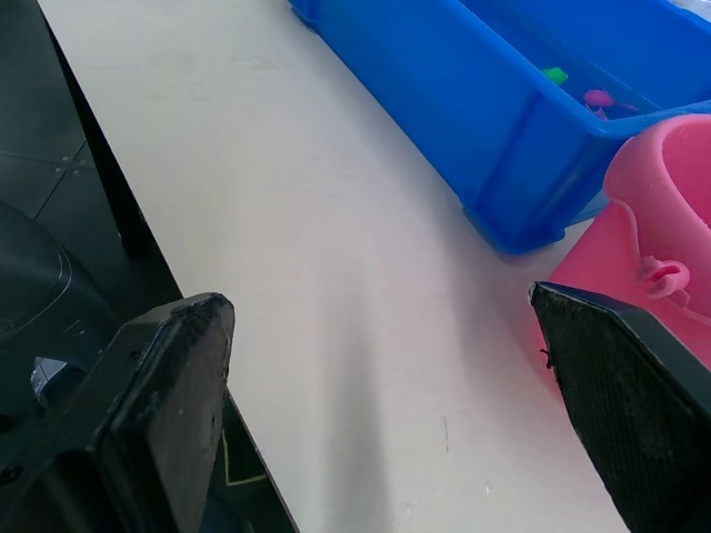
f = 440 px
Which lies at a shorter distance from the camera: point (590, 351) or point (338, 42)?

Point (590, 351)

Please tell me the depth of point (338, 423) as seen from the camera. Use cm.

18.3cm

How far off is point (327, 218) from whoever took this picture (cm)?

25.1cm

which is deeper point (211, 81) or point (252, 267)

Point (211, 81)

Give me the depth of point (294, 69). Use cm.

34.1cm

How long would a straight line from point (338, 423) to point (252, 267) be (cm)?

9.0cm

